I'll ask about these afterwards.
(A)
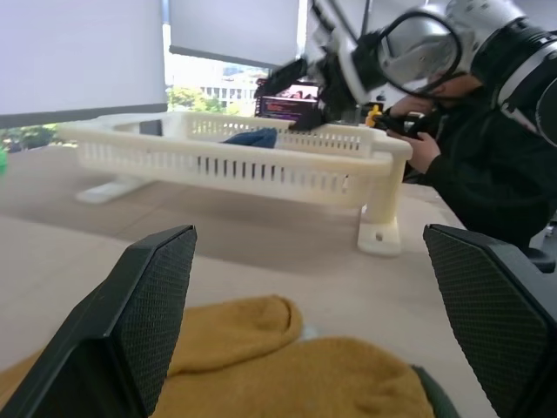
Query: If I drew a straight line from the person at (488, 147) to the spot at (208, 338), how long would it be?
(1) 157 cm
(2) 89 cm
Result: 2
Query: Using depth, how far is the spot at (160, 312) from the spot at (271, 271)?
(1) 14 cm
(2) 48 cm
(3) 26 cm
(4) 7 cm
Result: 3
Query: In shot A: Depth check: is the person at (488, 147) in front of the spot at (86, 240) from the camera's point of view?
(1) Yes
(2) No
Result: 2
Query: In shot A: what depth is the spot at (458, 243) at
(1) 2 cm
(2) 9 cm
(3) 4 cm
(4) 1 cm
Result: 2
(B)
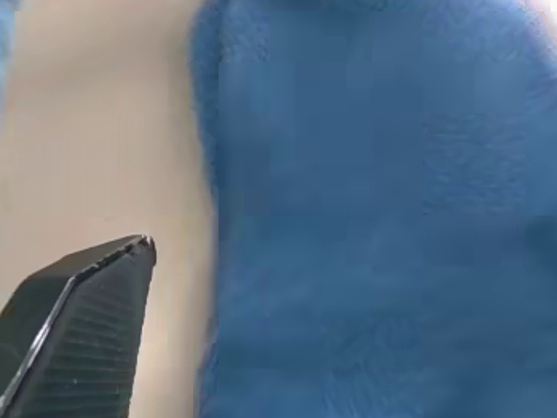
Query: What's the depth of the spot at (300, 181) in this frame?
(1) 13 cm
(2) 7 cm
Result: 1
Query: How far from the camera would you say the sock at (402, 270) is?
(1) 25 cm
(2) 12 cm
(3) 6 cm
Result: 2
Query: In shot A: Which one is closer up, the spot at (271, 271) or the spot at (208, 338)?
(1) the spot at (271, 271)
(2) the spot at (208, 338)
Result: 2
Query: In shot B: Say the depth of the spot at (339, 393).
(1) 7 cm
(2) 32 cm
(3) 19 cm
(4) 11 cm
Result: 4
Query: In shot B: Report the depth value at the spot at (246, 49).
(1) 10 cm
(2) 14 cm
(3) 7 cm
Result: 2
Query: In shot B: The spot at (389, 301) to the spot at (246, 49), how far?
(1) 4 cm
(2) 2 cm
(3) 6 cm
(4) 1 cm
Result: 3
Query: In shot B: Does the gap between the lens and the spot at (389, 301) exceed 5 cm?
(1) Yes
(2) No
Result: 1
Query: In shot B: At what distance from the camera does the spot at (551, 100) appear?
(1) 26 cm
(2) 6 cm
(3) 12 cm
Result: 3
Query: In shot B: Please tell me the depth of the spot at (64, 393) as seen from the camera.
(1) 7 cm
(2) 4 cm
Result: 1
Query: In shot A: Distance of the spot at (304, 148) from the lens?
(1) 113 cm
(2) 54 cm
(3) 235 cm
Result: 2
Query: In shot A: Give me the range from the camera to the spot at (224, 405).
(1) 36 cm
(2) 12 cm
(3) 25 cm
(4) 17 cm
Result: 4
